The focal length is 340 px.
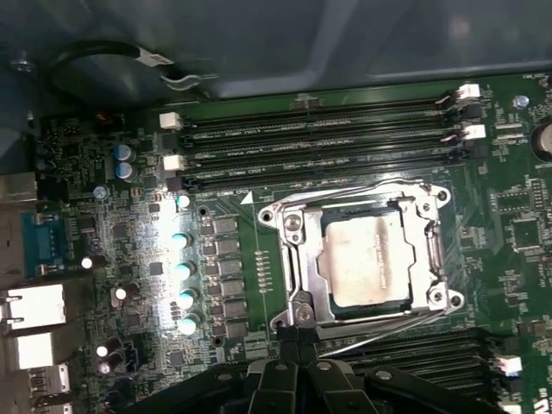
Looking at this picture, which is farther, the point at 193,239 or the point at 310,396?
the point at 193,239

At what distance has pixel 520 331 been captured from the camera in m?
0.183

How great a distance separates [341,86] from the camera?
0.183m

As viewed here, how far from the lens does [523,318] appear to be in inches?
7.29

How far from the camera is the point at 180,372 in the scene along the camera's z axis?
0.174m

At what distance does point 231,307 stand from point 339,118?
0.113 m

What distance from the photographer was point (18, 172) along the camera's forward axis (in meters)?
0.158

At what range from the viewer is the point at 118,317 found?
6.81 inches

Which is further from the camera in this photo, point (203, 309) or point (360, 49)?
point (203, 309)

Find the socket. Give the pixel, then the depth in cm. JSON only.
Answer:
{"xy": [297, 260], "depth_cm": 17.4}

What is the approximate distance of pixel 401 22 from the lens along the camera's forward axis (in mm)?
131

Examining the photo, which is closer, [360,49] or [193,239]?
[360,49]

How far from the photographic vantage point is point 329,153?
0.181 m

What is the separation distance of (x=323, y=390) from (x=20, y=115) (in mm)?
145

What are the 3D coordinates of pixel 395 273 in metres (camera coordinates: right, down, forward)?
(0.061, 0.032, 0.174)

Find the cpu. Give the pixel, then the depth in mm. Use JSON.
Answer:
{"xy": [373, 260], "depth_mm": 173}

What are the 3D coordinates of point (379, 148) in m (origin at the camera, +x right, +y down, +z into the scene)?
(0.055, -0.033, 0.182)

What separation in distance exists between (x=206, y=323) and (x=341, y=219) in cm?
8.8

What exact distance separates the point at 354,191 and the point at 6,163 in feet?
0.541
